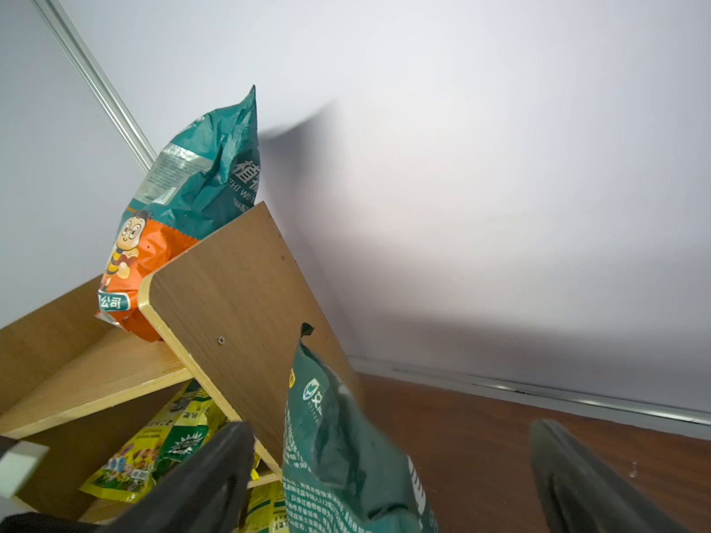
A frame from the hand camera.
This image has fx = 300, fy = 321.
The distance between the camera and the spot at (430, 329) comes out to 515 mm.
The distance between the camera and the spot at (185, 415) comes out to 400 mm.
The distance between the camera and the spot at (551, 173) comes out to 297 mm.
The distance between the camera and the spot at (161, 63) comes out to 522 mm.
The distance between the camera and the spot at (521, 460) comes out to 391 mm.
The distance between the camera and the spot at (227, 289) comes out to 335 mm.
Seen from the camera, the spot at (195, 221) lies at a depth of 351 mm.
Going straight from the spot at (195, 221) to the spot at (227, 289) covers 85 mm.
